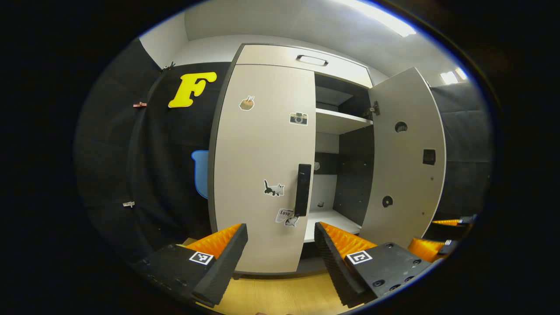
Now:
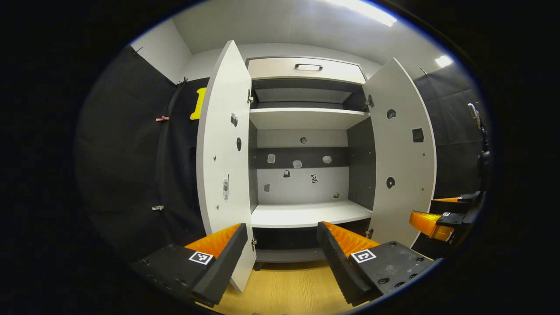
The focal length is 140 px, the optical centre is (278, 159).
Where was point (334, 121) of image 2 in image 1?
[329, 124]
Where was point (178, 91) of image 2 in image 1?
[162, 76]
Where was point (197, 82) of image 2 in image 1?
[184, 67]
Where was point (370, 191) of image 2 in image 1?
[361, 205]
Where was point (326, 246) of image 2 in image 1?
on the gripper
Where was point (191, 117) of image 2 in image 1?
[170, 105]
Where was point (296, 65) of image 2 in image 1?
[299, 56]
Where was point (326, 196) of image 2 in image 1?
[310, 205]
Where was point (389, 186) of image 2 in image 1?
[385, 205]
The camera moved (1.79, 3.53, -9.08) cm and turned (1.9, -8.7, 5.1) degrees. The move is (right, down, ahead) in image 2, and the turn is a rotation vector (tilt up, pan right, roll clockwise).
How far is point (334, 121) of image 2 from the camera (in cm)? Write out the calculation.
Same point in image 1: (329, 124)
Lens distortion: too large to triangulate
Depth by eye: about 57.8 cm
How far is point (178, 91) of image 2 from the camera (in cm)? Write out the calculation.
Same point in image 1: (162, 76)
Lens distortion: too large to triangulate
Depth by eye: about 81.9 cm
